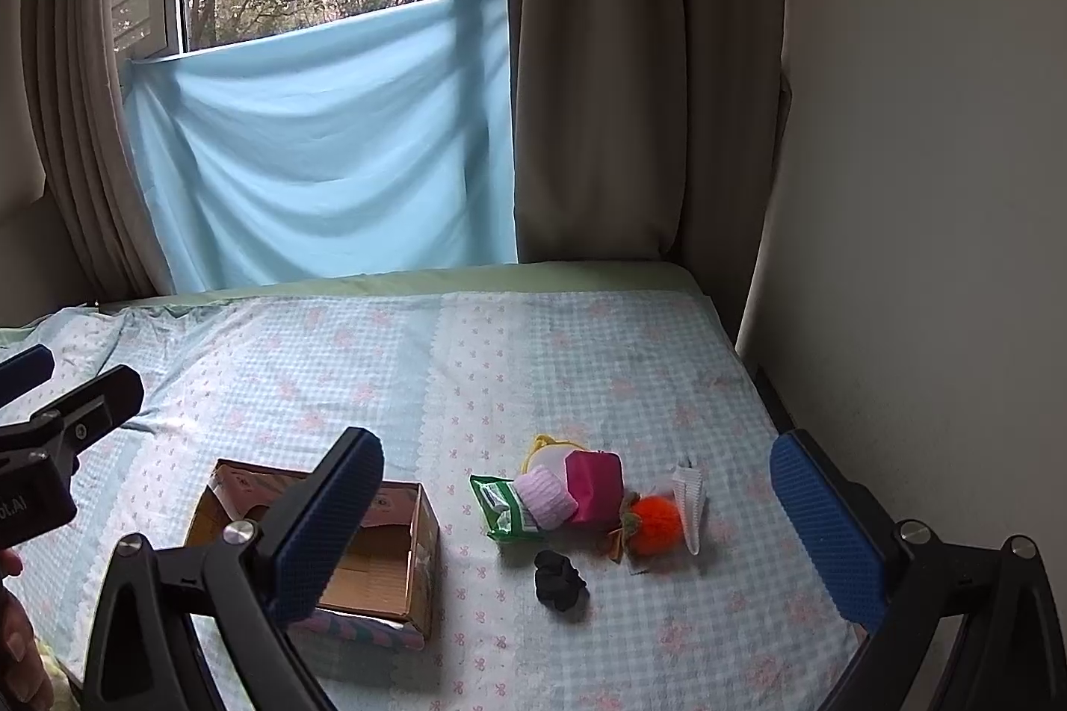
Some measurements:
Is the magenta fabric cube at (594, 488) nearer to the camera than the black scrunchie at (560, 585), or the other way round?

the black scrunchie

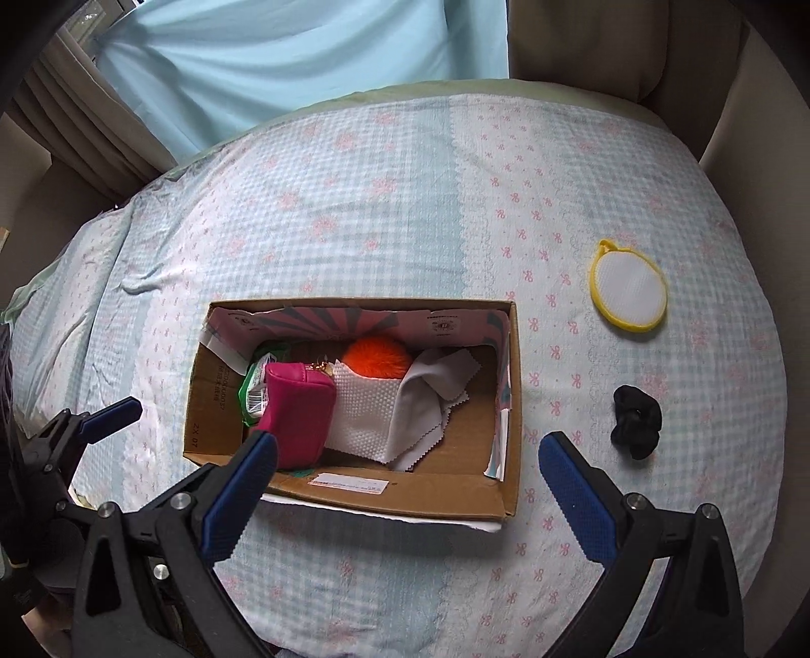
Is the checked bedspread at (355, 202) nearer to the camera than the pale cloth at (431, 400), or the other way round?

the pale cloth

